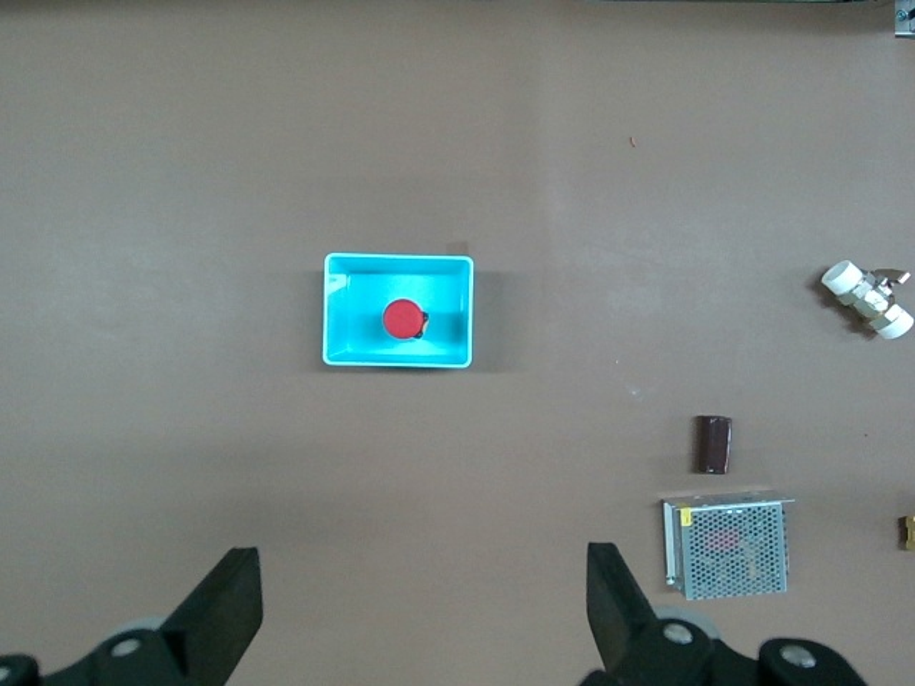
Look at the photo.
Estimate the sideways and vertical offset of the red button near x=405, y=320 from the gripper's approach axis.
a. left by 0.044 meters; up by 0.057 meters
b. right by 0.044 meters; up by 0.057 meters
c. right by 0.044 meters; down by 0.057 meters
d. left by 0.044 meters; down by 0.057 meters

a

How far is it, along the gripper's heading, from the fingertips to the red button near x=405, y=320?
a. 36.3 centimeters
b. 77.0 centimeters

a

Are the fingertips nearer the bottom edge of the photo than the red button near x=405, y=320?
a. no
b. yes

b

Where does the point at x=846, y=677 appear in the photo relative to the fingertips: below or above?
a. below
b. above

a

